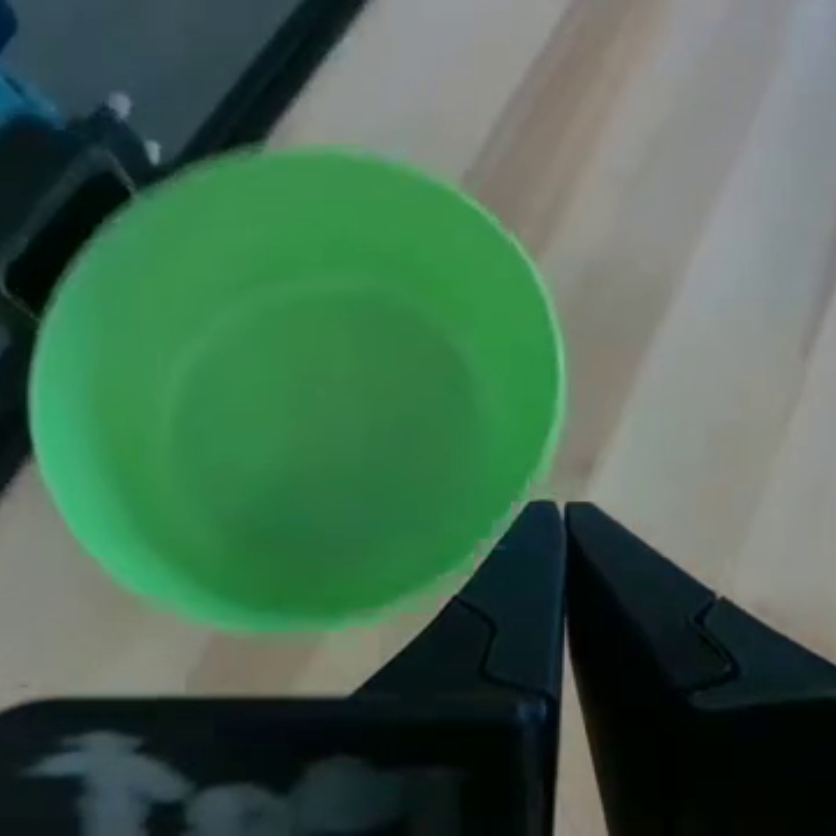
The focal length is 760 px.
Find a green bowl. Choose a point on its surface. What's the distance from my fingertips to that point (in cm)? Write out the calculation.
Where the fingertips would meet: pixel (580, 545), depth ≈ 10.9 cm
Green bowl: pixel (296, 368), depth ≈ 21.2 cm
Ahead = object depth − fingertip depth = 21.2 − 10.9 = 10.3 cm
Right of the fingertips ≈ -7.0 cm
Down from the fingertips ≈ -3.2 cm
Total distance = √(ahead² + right² + down²) = √(10.3² + (-7.0)² + (-3.2)²) = 12.9 cm
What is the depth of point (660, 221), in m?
0.242
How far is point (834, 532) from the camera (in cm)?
21.4
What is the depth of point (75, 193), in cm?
17.5
